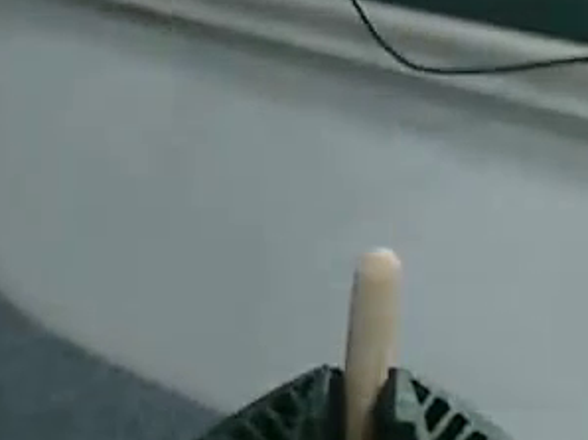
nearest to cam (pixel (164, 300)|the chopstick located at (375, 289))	the chopstick located at (375, 289)
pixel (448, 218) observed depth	445 mm
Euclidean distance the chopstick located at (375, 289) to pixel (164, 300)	468 mm
